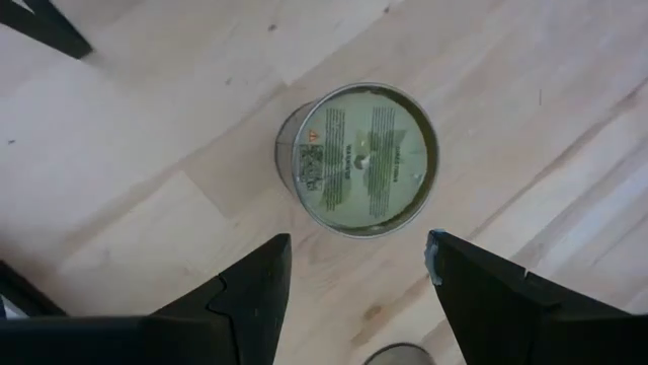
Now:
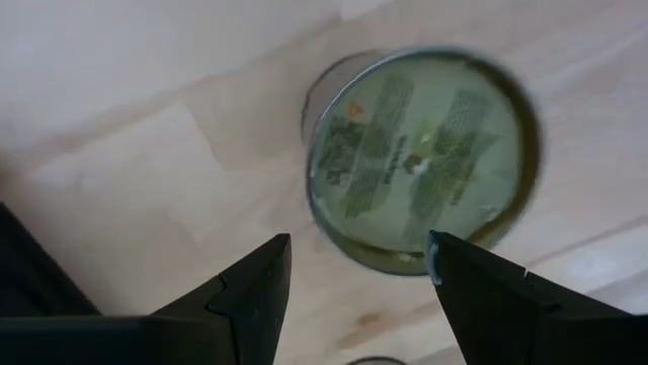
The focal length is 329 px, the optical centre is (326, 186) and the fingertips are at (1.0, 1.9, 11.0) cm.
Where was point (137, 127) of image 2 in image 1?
[147, 201]
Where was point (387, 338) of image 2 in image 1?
[392, 325]
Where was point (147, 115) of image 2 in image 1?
[154, 189]
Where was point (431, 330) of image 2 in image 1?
[426, 306]
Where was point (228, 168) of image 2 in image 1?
[227, 213]
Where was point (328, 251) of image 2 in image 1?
[322, 262]
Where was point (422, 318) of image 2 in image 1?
[415, 299]
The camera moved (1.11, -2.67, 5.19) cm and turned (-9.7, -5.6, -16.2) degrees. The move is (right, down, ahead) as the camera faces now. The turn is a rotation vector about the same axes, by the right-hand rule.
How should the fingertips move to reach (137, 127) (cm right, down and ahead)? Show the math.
Same point in image 1: (147, 201)
Lens distortion: small
With the camera's turn undone = (147, 201) rotated by (9.7, 5.6, 16.2) degrees = (194, 101)
Parallax in x = 194 − 137 = 57 px
Pixels from centre = 194 − 326 = -132 px
Depth = (focal length × move right − pixels from centre × move ahead) ÷ parallax = (329 × 1.11 − (-132) × 5.19) ÷ 57 = (365.19 − (-685.08)) ÷ 57 = 1050.27 ÷ 57 = 18.4 cm
Right of the camera = (x − centre x) × depth ÷ focal length = (137 − 326) × 18.4 ÷ 329 = -10.6 cm
Down from the camera = (y − centre y) × depth ÷ focal length = (127 − 186) × 18.4 ÷ 329 = -3.3 cm
Offset = (right, down, depth) − fingertips = (-10.6, -3.3, 18.4) − (1.0, 1.9, 11.0) = (-11.6, -5.2, 7.4) cm
Between the fingers? no
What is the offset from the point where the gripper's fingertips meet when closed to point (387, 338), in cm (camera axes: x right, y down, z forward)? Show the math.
Same point in image 1: (392, 325)
Lens distortion: small
With the camera's turn undone = (392, 325) rotated by (9.7, 5.6, 16.2) degrees = (388, 282)
Parallax in y = 282 − 338 = -56 px
Pixels from centre = 282 − 186 = 96 px
Depth = (focal length × move down − pixels from centre × move ahead) ÷ parallax = (329 × (-2.67) − 96 × 5.19) ÷ (-56) = (-878.43 − 498.24) ÷ (-56) = -1376.67 ÷ (-56) = 24.6 cm
Right of the camera = (x − centre x) × depth ÷ focal length = (387 − 326) × 24.6 ÷ 329 = 4.6 cm
Down from the camera = (y − centre y) × depth ÷ focal length = (338 − 186) × 24.6 ÷ 329 = 11.4 cm
Offset = (right, down, depth) − fingertips = (4.6, 11.4, 24.6) − (1.0, 1.9, 11.0) = (3.6, 9.5, 13.6) cm
Between the fingers? no
